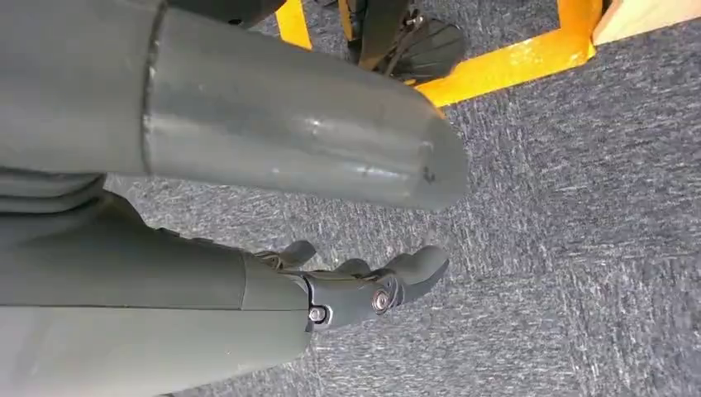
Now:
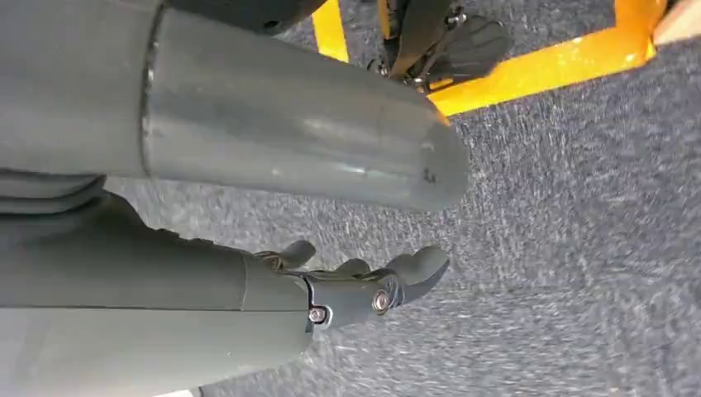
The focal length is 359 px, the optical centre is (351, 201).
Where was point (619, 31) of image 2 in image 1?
[563, 32]
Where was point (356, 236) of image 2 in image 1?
[329, 236]
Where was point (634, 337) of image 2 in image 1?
[592, 316]
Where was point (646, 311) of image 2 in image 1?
[601, 291]
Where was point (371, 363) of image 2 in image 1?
[349, 361]
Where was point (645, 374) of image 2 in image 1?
[603, 350]
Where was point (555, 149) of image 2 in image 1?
[513, 143]
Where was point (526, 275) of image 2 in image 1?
[493, 265]
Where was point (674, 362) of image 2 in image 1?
[628, 337]
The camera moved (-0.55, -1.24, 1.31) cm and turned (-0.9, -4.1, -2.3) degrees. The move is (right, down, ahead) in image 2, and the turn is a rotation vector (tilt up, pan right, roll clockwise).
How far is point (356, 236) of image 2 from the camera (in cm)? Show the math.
In image 1: (329, 236)
Lens distortion: small
Without the rotation = (329, 236) rotated by (0.9, 4.1, 2.3) degrees = (353, 230)
Parallax in y = 230 - 236 = -6 px, too small to triangulate
Estimated depth ~ 75.2 cm
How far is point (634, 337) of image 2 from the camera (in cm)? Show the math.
In image 1: (592, 316)
Lens distortion: small
Without the rotation = (592, 316) rotated by (0.9, 4.1, 2.3) degrees = (625, 326)
Parallax in y = 326 - 337 = -11 px
Pixels from centre = 326 - 201 = 125 px
Depth = (focal length * move down - pixels from centre * move ahead) / parallax = (359 * (-1.24) - 125 * 1.31) / (-11) = (-445.16 - 163.75) / (-11) = -608.91 / (-11) = 55.4 cm
